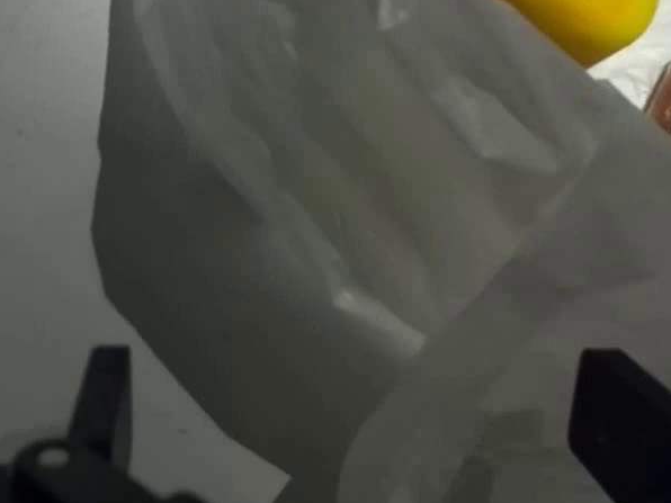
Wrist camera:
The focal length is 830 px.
<question>Tell me how far into the scene the spot at pixel 235,437 sits, measured from the camera.
Options: 138 millimeters | 350 millimeters | 87 millimeters | 220 millimeters</question>
<answer>220 millimeters</answer>
<question>From the camera, how far is the spot at pixel 318,364?
Options: 108 millimeters | 25 millimeters | 228 millimeters | 52 millimeters</question>
<answer>228 millimeters</answer>
<question>Does the spot at pixel 115,2 or the spot at pixel 115,361 sit farther from the camera?
Options: the spot at pixel 115,2 | the spot at pixel 115,361</question>
<answer>the spot at pixel 115,2</answer>
<question>Could you estimate how far the spot at pixel 304,468 is from the camera?
Options: 226 millimeters | 375 millimeters | 137 millimeters | 83 millimeters</question>
<answer>226 millimeters</answer>
<question>What's the depth of the spot at pixel 141,386 in this frame?
Options: 372 millimeters | 211 millimeters</question>
<answer>211 millimeters</answer>
<question>The spot at pixel 231,349: more than 100 millimeters from the lens or not?
Options: Yes | No</question>
<answer>Yes</answer>
<question>Q: distance between the spot at pixel 318,364 and the spot at pixel 115,361?
Options: 35 millimeters | 93 millimeters | 57 millimeters</question>
<answer>93 millimeters</answer>
